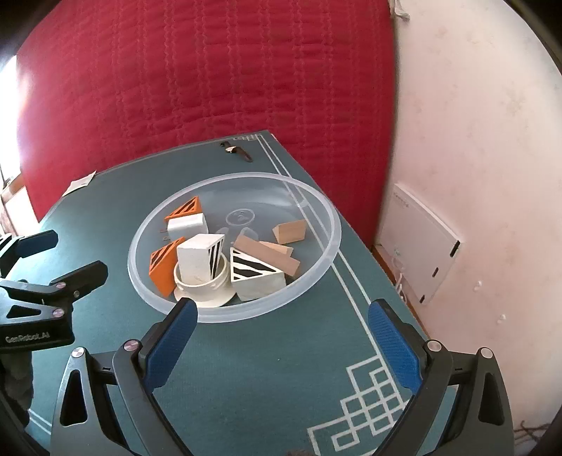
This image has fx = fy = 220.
[request] Find which of point (314,89) and point (143,381) lies farther from the camera.
[reply] Comparing point (314,89) with point (143,381), the object at greater depth is point (314,89).
[request] What depth does the camera see point (163,95) at?
[reply] Point (163,95) appears at a camera distance of 49.1 cm.
[request] How far into the scene is point (252,253), counting from the camera?
[reply] Point (252,253) is at a depth of 17.9 cm.
[request] How far does the camera sit from point (211,113)?
[reply] The z-distance from the camera to point (211,113) is 57.1 cm.
[request] From where the camera sits, does point (224,84) lie nearer than point (408,237)? Yes or no?
[reply] Yes.
[request] If you measured straight from point (143,381) to point (224,84) with a ruler, what would you get?
[reply] The estimated distance from point (224,84) to point (143,381) is 70.9 cm.
